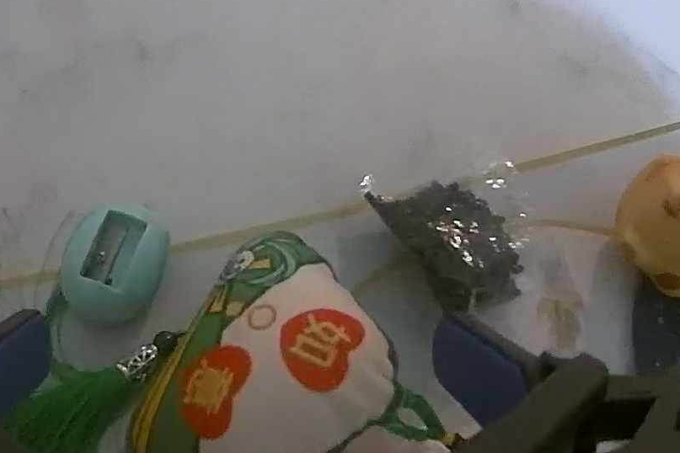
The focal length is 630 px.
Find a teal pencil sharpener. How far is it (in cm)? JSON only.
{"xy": [112, 271], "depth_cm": 18.2}
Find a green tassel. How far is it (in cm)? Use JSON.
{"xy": [65, 419], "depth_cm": 17.0}
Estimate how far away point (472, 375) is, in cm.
12.2
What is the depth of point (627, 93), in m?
0.268
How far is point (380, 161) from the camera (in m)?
0.233
